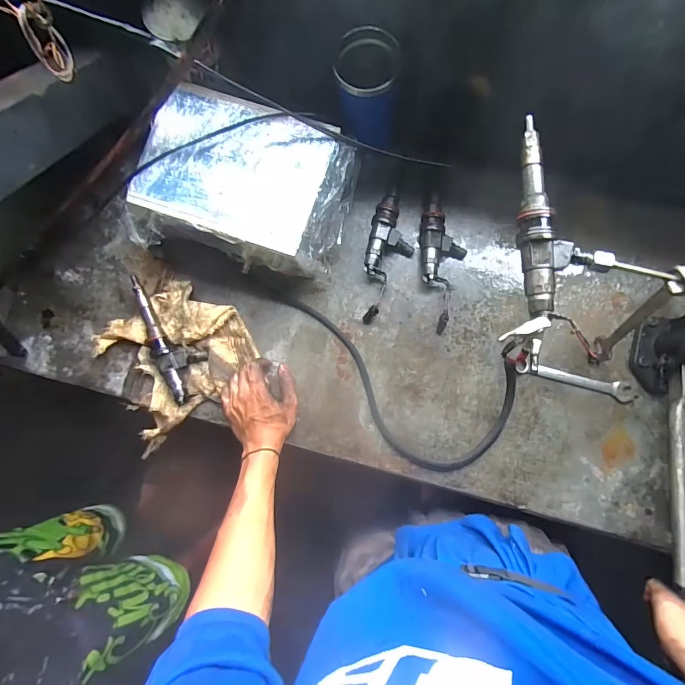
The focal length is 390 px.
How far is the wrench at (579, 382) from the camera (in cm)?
60.3
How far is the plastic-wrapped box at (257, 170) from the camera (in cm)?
58.9
